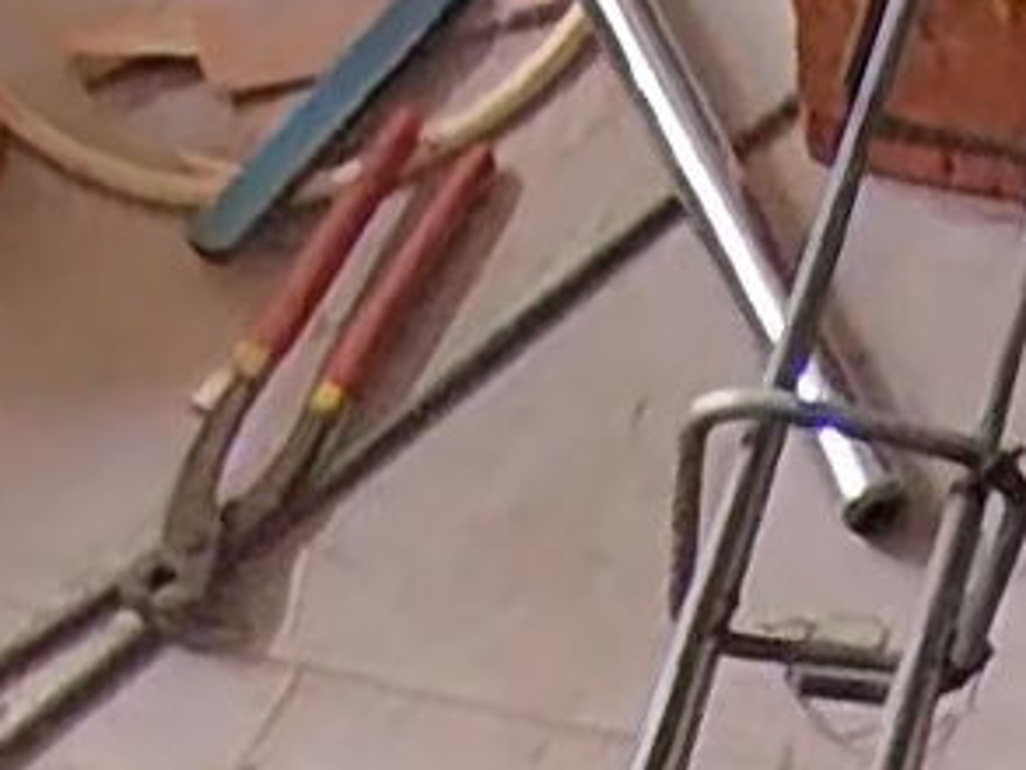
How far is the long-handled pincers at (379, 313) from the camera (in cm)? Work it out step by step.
Opposite edges: (476, 144), (148, 634)
Physical span ≈ 20.6 cm
Apparent span = √((476 − 148)² + (634 − 144)²) = 590 px
Focal length ≈ 2230 px
Distance from the camera = focal length × physical span / apparent span = 2230 × 20.6 / 590 = 77.9 cm
